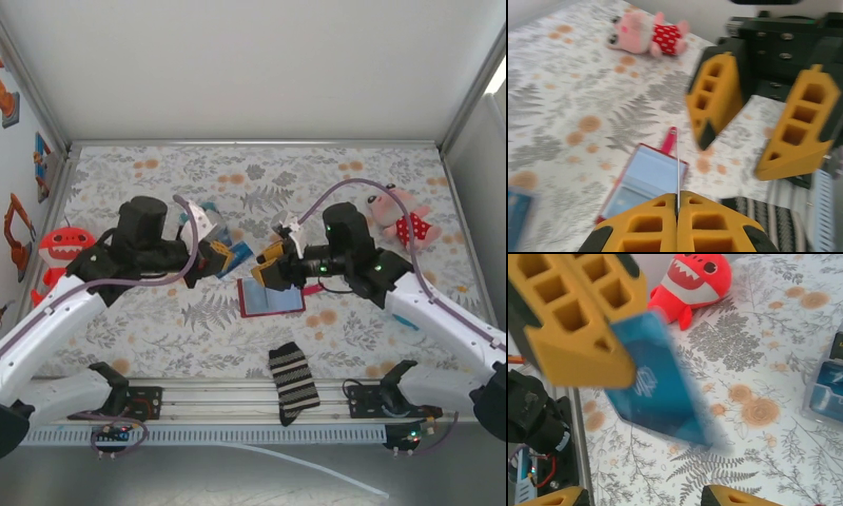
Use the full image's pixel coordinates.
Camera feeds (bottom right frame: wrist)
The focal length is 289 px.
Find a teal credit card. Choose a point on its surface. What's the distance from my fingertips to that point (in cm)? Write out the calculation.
Where the fingertips would meet: pixel (645, 500), depth ≈ 9.4 cm
Teal credit card: pixel (662, 396), depth ≈ 10.5 cm
Forward = object depth − fingertip depth = 10.5 − 9.4 = 1.1 cm
Right of the fingertips ≈ 0.6 cm
Down from the fingertips ≈ -3.4 cm
Total distance = √(forward² + right² + down²) = √(1.1² + 0.6² + (-3.4)²) = 3.6 cm
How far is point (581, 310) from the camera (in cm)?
10.6
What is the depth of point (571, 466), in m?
0.446
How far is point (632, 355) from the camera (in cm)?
10.4
